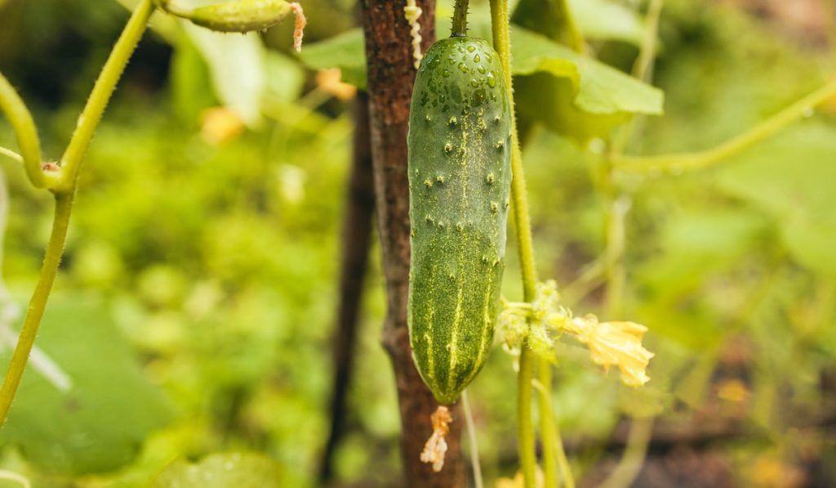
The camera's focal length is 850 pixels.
- Pixel (110, 384) is how far from the green leaf at (535, 80) in m?
- about 0.276 m
- depth from camera for pixel (402, 241)
(Unit: m)
- about 0.321 m
- Looking at this photo, what's the depth of pixel (110, 384) in m?
- about 0.454 m
- What is the depth value of the green leaf at (535, 80) in m?
- about 0.352 m
- How far is the yellow flower at (615, 346) from where the picture was taken in m?
- about 0.279 m
- If I'm looking through this camera, how far away is pixel (501, 158) in m?
- about 0.260 m
- How far off is the cucumber at (457, 210) from whoever took this picture in m?
- about 0.256 m
- Would you say pixel (93, 330) lies more than 0.2 m from where the camera is?
- yep
